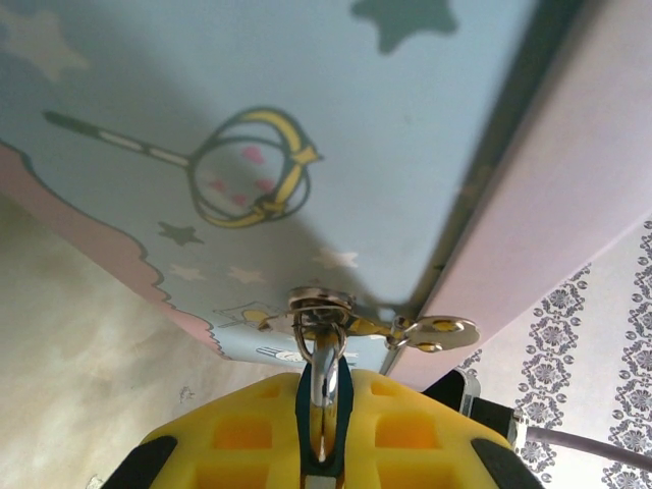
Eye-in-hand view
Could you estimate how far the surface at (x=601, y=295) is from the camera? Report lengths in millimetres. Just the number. 625
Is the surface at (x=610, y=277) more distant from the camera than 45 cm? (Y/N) Y
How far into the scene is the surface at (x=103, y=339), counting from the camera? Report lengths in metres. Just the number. 0.114
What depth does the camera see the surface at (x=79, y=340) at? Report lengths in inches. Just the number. 4.1
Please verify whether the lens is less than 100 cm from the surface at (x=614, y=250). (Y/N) Y
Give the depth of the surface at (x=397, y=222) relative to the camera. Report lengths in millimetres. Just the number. 59
